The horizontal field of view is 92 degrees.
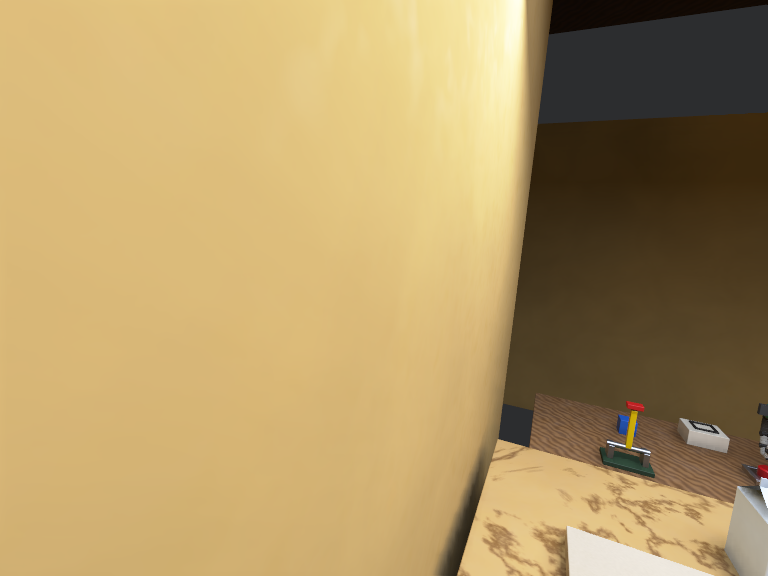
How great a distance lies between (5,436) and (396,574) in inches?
15.44

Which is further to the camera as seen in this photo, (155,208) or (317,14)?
(317,14)

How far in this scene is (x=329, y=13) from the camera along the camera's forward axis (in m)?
0.16

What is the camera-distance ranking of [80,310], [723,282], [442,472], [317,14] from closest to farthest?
[80,310] < [317,14] < [442,472] < [723,282]

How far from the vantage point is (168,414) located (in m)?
0.11

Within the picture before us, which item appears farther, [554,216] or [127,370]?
[554,216]

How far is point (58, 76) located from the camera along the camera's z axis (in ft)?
0.26

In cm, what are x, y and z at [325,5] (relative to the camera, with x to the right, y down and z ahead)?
(-2.5, -12.0, 15.9)

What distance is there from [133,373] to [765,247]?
3.85m

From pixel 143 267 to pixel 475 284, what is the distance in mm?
511

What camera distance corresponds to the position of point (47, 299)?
0.08 meters

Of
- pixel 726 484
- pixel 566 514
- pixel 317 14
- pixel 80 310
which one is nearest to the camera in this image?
pixel 80 310

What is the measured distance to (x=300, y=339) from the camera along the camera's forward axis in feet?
0.56

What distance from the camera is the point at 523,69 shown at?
0.77 metres

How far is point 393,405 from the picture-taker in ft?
0.98

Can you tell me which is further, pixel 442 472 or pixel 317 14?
pixel 442 472

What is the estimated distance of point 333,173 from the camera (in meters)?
0.18

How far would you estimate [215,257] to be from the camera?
12.3 centimetres

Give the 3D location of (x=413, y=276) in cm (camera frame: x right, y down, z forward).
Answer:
(2.4, -0.9, 30.4)

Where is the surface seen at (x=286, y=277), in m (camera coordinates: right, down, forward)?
(-0.041, -0.004, 0.157)

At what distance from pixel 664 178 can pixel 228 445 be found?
3.68 m

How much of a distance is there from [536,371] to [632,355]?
2.501 ft

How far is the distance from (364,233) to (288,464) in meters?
0.13
